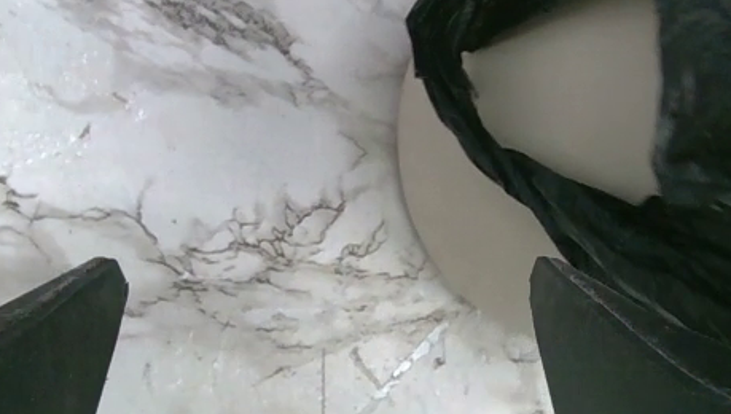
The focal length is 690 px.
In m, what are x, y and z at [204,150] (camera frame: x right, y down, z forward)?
(-0.070, -0.025, 0.297)

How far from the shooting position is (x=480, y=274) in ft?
1.161

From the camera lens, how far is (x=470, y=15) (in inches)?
9.01

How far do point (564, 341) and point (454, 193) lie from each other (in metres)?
0.213

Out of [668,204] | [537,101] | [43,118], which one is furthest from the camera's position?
[43,118]

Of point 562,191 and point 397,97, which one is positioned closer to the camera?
point 562,191

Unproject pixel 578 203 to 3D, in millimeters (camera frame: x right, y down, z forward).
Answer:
(60, -1, 196)

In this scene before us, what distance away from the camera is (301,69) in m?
0.317

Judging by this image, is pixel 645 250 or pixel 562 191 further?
pixel 562 191

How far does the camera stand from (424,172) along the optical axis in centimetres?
33.7

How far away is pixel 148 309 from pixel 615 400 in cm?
22.6

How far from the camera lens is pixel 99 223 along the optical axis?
0.913 feet

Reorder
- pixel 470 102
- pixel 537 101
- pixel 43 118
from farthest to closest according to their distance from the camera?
pixel 43 118 > pixel 470 102 > pixel 537 101

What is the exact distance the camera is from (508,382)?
1.261ft

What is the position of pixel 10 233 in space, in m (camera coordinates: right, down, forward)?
(-0.137, 0.010, 0.263)

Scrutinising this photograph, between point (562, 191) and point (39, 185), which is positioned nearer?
point (562, 191)

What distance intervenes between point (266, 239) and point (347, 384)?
0.273 ft

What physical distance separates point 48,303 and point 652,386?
0.093 m

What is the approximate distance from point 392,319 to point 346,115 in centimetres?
10.4

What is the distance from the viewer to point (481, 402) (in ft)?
1.234

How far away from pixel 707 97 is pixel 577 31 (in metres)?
0.056

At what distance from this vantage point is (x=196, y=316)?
0.982 ft

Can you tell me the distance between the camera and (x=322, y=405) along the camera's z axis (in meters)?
0.330
